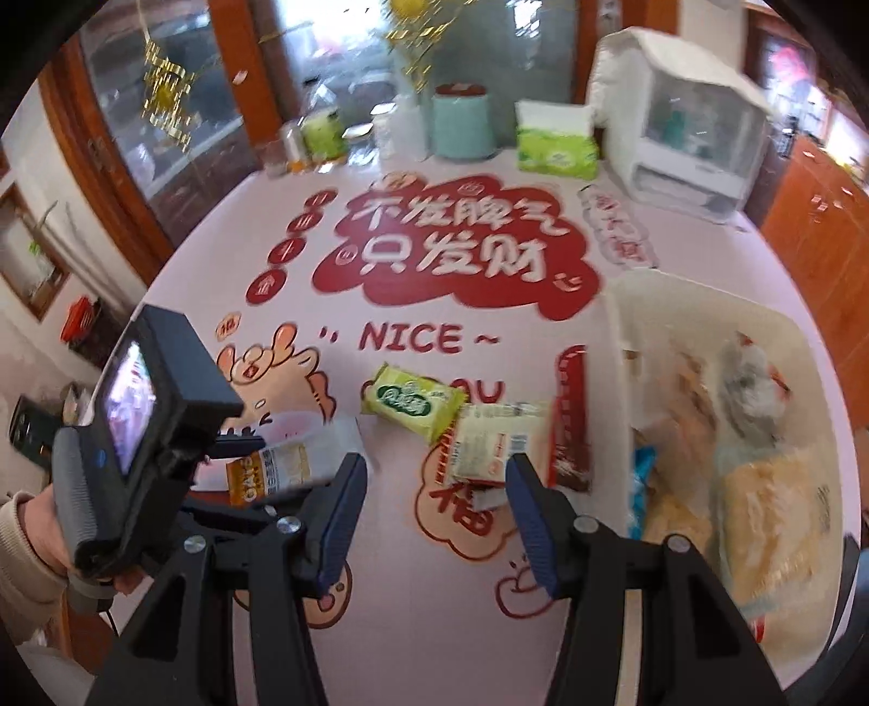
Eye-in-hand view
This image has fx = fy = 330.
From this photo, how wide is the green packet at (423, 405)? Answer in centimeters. 4.0 centimeters, roughly.
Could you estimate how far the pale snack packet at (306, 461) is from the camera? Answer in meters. Roughly 0.216 meters.
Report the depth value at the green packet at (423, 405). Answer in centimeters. About 23.8 centimeters.
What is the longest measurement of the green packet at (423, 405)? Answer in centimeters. 6.8 centimeters.
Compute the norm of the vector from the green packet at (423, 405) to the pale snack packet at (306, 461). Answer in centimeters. About 9.4 centimeters apart.
